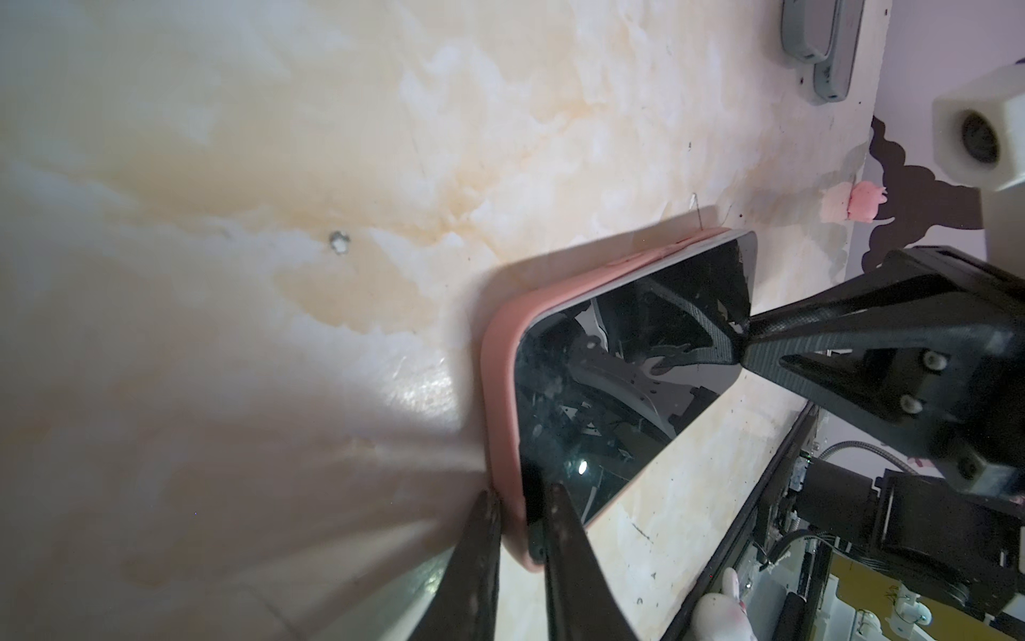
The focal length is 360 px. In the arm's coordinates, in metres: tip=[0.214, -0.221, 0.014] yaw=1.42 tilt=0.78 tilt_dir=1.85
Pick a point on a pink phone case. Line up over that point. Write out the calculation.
Pink phone case: at (514, 317)
Where the gripper would land: (516, 512)
Offset right in the image ≈ -0.001 m
Offset up in the image ≈ 0.049 m
Image right, in the arm's axes = (cos(yaw), sin(yaw)) = (cos(1.42), sin(1.42)) = (0.150, 0.989)
Image up, in the arm's axes = (-sin(yaw), cos(yaw)) = (-0.989, 0.150)
Move = offset right · image right + offset up · image up = -0.001 · (0.150, 0.989) + 0.049 · (-0.989, 0.150) = (-0.049, 0.006) m
New position = tip + move = (0.214, -0.221) + (-0.049, 0.006) = (0.165, -0.215) m
Length of the move = √((-0.049)² + 0.006²) = 0.049 m
Lined up already (within 0.02 m)? 0.049 ≥ 0.02, so no
